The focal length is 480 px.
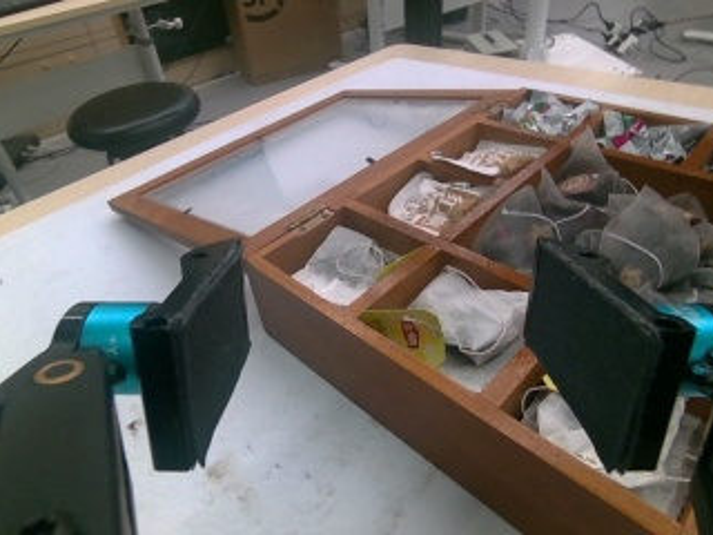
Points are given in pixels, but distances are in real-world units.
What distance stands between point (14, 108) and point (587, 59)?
221.1cm

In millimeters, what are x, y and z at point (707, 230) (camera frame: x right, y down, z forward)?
(159, -17, 221)

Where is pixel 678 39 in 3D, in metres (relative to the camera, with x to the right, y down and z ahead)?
(1.610, -1.144, 2.435)

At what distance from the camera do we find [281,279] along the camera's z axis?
0.21 m

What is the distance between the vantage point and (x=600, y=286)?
8.2 centimetres

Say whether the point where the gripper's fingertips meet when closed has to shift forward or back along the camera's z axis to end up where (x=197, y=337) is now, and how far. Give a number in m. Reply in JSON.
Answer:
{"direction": "back", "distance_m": 0.037}

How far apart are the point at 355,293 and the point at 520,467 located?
10.0 centimetres

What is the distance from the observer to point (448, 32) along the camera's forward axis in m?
2.38

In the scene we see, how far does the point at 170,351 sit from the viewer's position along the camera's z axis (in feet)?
0.23

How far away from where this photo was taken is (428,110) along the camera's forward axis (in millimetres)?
392

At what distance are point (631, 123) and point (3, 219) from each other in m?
0.49

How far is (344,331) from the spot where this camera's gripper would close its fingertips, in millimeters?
80

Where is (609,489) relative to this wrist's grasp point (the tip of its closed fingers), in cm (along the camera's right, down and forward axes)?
(6.1, 5.4, 2.0)

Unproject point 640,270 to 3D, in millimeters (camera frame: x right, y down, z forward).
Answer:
(118, 1, 203)

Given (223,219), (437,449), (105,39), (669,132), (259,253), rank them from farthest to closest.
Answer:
(105,39) → (223,219) → (669,132) → (259,253) → (437,449)

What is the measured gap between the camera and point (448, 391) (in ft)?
0.53

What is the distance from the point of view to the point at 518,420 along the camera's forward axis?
165 millimetres

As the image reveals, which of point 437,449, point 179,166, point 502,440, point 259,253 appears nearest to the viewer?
point 502,440

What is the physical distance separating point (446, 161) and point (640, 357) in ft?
0.72

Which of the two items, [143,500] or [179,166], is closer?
[143,500]

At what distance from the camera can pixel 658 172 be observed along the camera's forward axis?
258mm

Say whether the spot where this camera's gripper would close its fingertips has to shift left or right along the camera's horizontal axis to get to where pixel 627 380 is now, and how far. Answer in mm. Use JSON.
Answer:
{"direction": "right", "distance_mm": 34}

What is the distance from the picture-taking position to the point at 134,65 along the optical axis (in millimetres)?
1707

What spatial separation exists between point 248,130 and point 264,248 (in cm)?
27.6

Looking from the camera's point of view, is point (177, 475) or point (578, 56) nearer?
point (177, 475)

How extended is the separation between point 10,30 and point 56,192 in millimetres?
985
